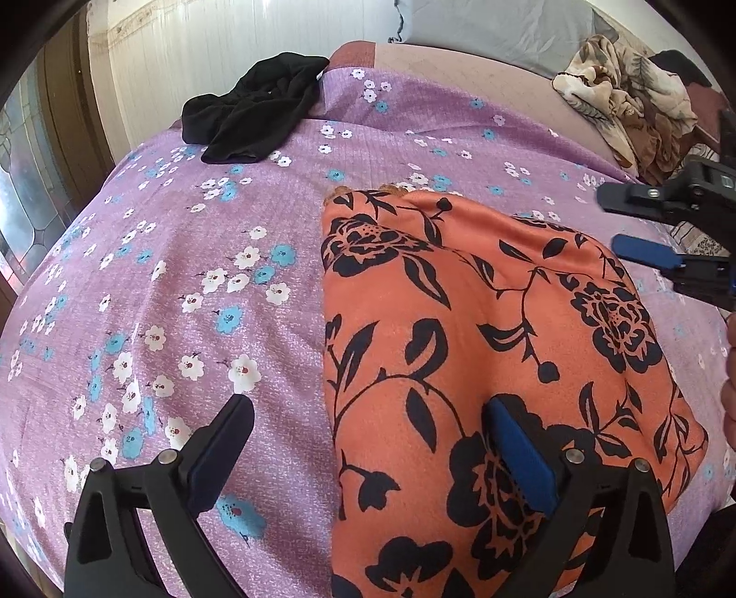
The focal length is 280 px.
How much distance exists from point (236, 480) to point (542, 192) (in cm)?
47.5

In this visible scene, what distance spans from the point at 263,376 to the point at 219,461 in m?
0.082

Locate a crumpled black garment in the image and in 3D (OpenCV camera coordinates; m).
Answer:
[253,115], at (-0.187, -0.332, 0.350)

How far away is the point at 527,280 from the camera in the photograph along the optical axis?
0.489 ft

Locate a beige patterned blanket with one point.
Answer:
(625, 106)

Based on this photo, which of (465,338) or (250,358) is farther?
(250,358)

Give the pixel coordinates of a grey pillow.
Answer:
(483,23)

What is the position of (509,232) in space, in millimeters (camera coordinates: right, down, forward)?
(106, -62, 184)

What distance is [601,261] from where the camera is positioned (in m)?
0.157

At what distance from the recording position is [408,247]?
14.4 cm

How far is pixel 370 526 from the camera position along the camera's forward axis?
0.065m

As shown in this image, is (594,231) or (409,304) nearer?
(409,304)

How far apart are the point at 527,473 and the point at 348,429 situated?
6.1 centimetres

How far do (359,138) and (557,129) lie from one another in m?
0.405

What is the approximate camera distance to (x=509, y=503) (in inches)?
2.80

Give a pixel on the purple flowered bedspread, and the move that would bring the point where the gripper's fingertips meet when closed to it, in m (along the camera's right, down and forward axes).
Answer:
[207,275], offset (-0.132, -0.069, 0.076)

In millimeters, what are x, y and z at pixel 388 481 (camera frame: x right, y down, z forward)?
(6, 47, 71)

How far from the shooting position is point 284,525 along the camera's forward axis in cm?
10.5

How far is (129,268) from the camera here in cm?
21.3

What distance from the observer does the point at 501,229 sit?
0.186 metres

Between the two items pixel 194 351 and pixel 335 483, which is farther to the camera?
pixel 194 351
